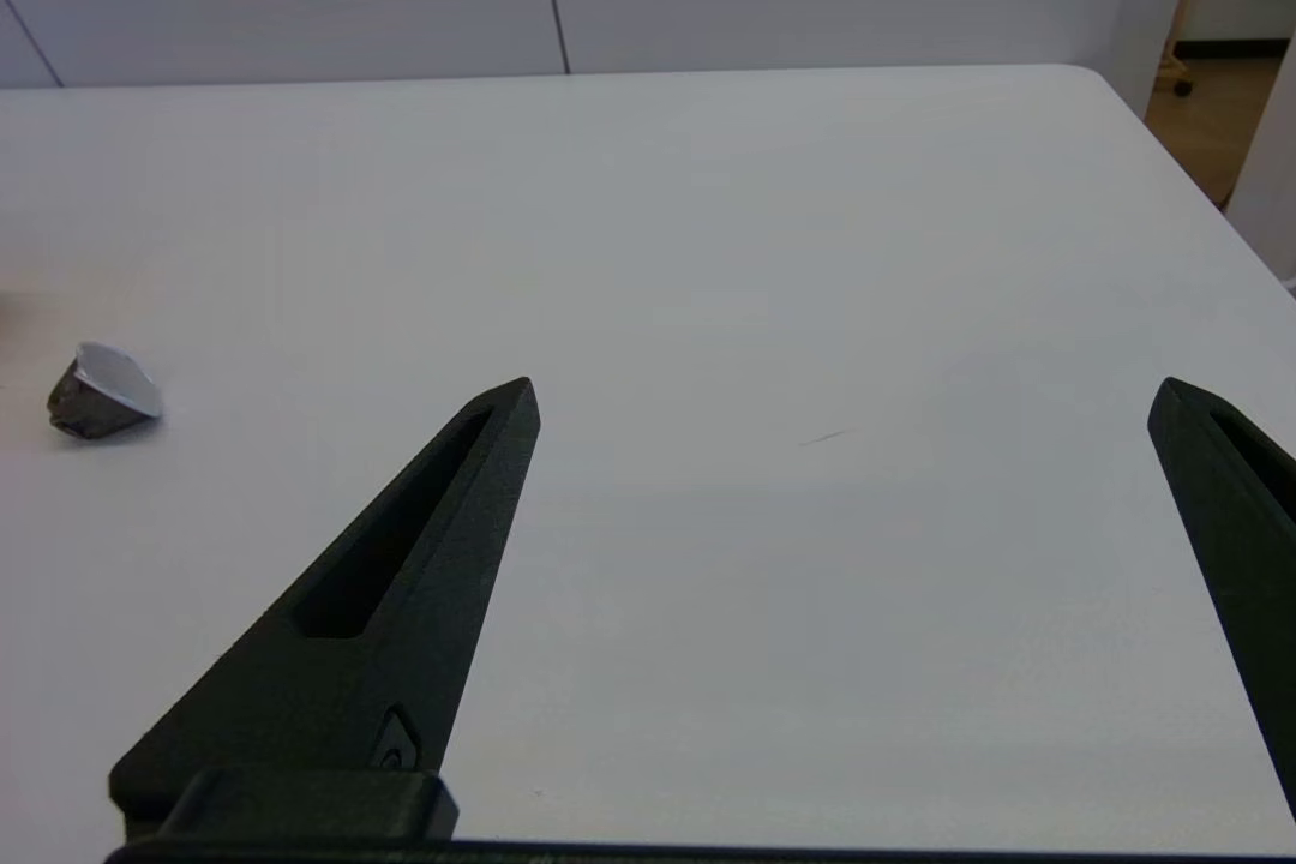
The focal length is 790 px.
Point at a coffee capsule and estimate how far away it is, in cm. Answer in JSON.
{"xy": [100, 391], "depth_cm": 33.9}
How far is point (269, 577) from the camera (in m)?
0.30
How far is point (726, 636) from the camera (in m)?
0.28
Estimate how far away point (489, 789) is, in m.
0.25
